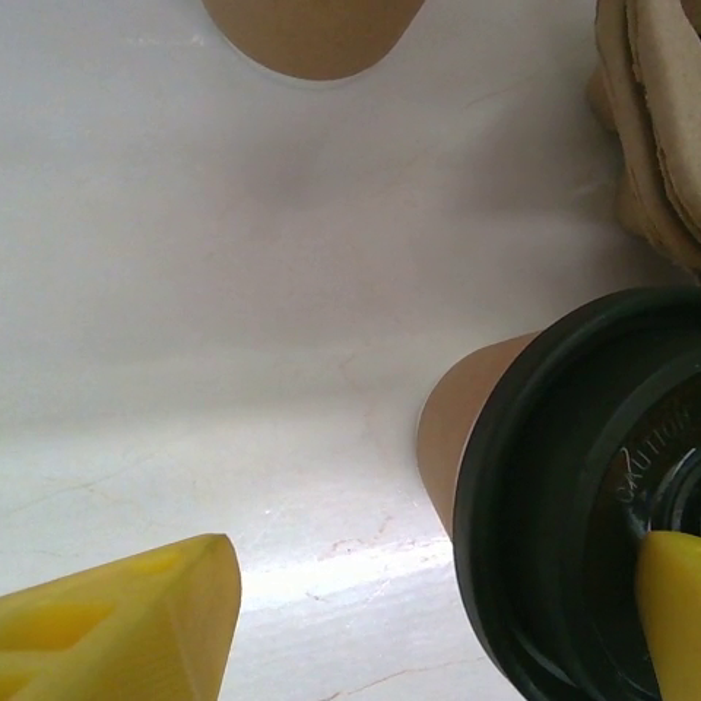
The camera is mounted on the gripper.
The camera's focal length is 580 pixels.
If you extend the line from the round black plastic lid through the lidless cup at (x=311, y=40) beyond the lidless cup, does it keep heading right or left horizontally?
left
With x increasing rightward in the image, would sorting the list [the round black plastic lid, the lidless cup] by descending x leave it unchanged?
yes
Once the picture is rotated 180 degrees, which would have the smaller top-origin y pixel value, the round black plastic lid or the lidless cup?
the round black plastic lid
